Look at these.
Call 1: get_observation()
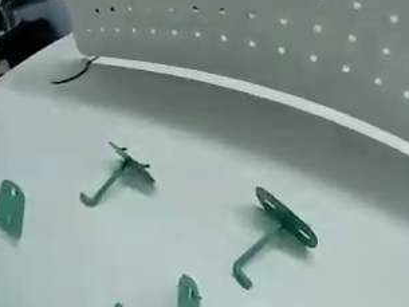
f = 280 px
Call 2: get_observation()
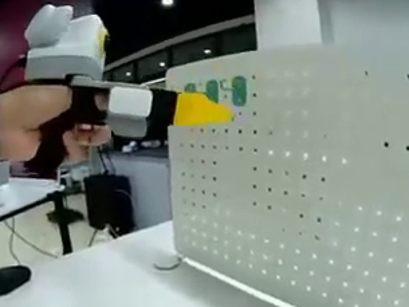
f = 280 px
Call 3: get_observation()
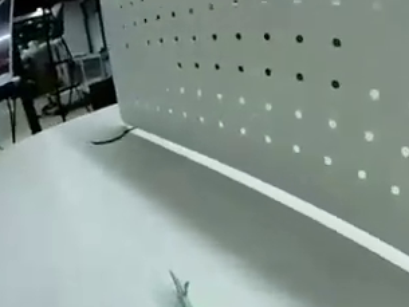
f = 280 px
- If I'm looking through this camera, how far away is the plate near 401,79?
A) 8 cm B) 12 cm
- B
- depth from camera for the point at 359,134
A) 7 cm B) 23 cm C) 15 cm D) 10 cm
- C
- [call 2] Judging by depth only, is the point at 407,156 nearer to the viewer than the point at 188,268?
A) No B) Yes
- B
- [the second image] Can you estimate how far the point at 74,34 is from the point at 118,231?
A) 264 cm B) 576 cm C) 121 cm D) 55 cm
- A
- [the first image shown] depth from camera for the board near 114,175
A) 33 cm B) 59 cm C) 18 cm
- C
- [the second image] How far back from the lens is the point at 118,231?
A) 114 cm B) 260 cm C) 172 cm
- B
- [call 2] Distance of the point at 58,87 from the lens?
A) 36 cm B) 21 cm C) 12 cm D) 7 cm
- B
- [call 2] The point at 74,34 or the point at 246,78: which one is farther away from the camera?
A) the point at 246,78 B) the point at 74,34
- A
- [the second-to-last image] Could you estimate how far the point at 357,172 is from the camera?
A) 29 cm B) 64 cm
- A
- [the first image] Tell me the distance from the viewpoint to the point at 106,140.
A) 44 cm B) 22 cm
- B
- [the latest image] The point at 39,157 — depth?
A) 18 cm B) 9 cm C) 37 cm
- C
